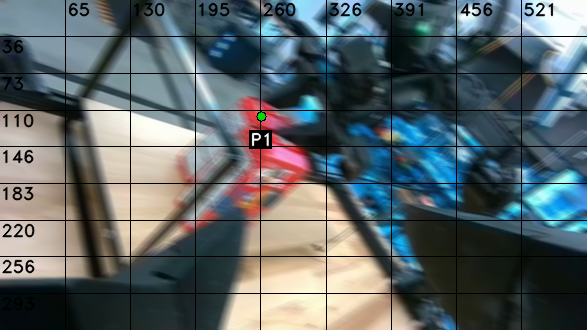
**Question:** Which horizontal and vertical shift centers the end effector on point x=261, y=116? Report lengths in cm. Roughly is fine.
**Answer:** left: 4 centimeters, then up: 0 centimeters

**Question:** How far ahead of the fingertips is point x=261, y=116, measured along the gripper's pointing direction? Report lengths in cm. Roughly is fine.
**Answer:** about 19 centimeters

